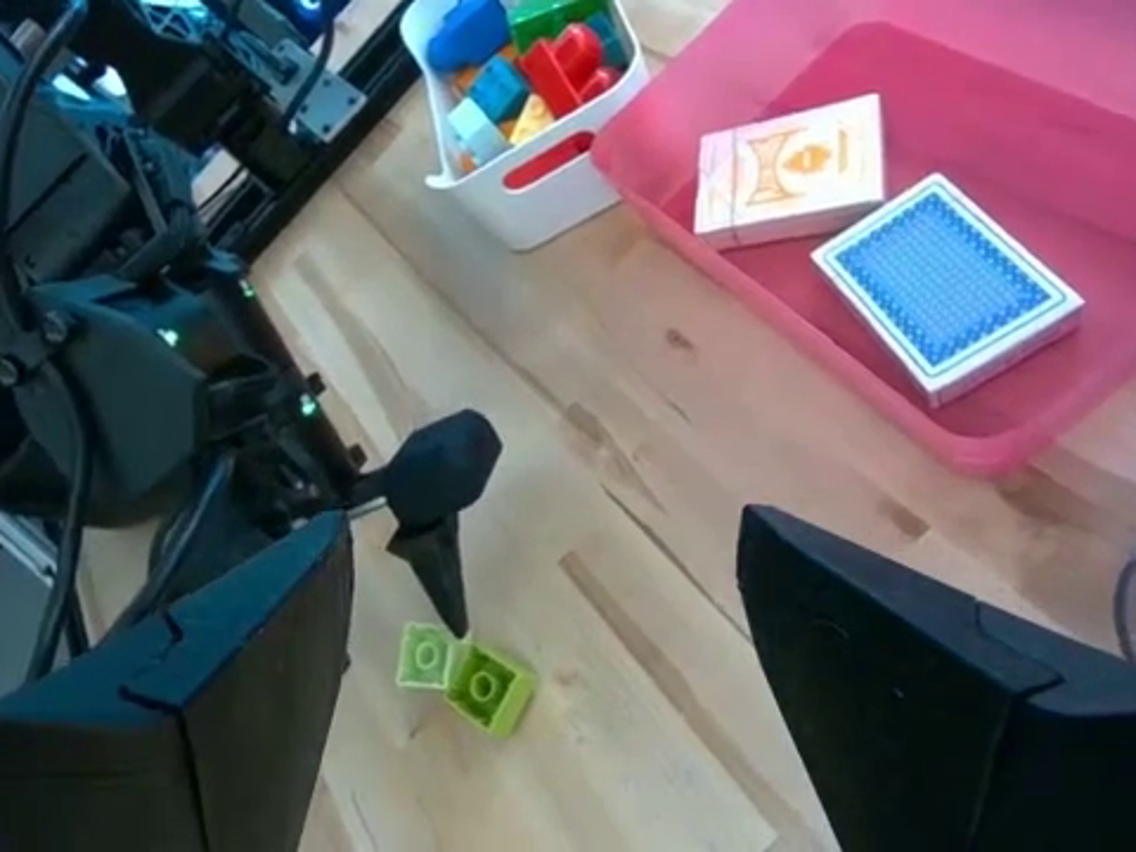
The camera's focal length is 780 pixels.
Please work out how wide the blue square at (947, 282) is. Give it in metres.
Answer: 0.056 metres.
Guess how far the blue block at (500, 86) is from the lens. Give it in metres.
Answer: 0.498 metres.
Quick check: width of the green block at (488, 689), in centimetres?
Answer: 3.9 centimetres.
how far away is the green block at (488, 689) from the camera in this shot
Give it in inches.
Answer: 15.0 inches.
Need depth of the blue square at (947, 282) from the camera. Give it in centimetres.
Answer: 33.0 centimetres.
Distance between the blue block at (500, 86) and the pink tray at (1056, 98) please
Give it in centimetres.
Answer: 30.1 centimetres.
